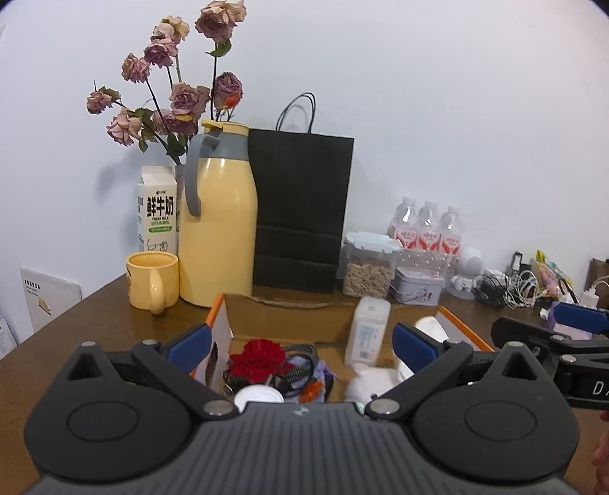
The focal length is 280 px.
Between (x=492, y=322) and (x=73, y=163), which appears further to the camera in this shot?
(x=73, y=163)

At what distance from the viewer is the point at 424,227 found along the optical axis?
2.139 feet

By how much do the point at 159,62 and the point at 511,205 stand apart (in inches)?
36.60

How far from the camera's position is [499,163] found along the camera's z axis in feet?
2.052

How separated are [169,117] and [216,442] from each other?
52.9 centimetres

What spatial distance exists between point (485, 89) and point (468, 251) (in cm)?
46.4

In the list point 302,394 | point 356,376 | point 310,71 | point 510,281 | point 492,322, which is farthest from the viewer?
point 510,281

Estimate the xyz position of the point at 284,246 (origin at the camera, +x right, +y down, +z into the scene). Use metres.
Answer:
(-0.037, -0.017, 0.586)

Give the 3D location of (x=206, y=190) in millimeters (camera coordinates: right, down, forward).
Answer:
(-148, -100, 417)

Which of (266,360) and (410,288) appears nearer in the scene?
(266,360)

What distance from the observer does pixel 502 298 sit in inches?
24.52

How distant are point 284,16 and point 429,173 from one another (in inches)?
22.01

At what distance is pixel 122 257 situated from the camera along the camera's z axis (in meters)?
0.716

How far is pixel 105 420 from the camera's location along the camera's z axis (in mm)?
44

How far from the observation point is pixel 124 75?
0.412m

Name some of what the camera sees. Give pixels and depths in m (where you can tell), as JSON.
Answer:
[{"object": "round white lid", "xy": [259, 396]}, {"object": "coiled black-and-grey braided cable", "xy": [300, 370]}, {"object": "brown wooden worktop", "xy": [95, 324], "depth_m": 0.339}, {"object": "white milk carton", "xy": [158, 213], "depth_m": 0.510}, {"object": "yellow ceramic mug", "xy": [152, 280], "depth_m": 0.380}, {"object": "open orange-edged cardboard box", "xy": [219, 324], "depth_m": 0.318}]

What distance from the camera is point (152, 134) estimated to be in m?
0.485

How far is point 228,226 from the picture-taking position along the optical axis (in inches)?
17.54
